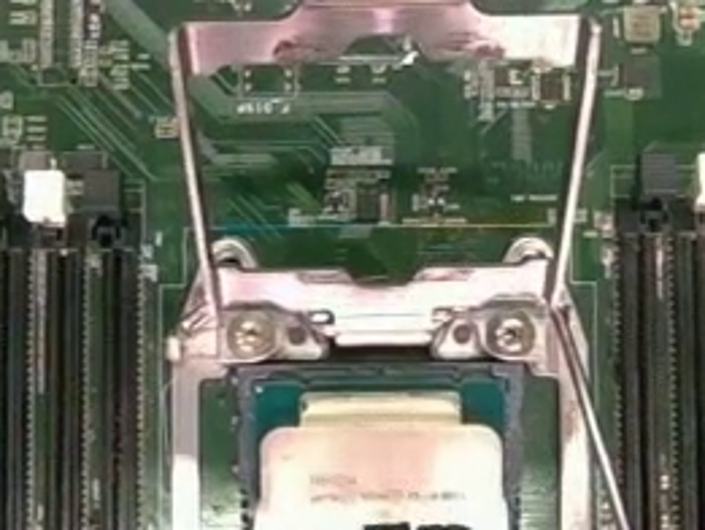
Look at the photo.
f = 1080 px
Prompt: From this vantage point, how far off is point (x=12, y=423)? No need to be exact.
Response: 195 millimetres from the camera.

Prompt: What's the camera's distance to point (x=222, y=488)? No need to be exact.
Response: Point (x=222, y=488) sits about 197 millimetres away.

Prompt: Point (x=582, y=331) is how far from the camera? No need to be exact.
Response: Its depth is about 198 millimetres.

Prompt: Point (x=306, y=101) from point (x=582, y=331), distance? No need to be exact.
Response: About 66 millimetres apart.

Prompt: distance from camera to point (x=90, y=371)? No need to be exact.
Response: I'd estimate 197 millimetres.

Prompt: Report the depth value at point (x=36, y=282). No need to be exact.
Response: 195 millimetres or so.

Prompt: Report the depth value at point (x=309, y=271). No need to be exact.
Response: Its depth is about 198 millimetres.

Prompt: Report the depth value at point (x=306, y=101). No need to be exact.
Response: Maybe 197 millimetres.

